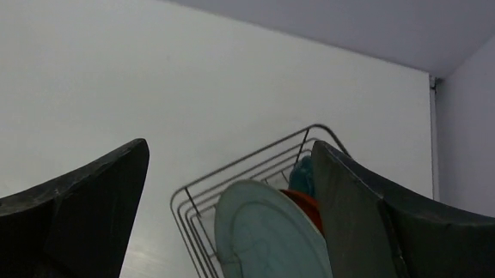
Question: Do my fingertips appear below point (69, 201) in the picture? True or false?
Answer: False.

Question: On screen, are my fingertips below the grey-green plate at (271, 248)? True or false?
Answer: False.

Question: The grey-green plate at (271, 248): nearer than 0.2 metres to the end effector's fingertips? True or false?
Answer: False.

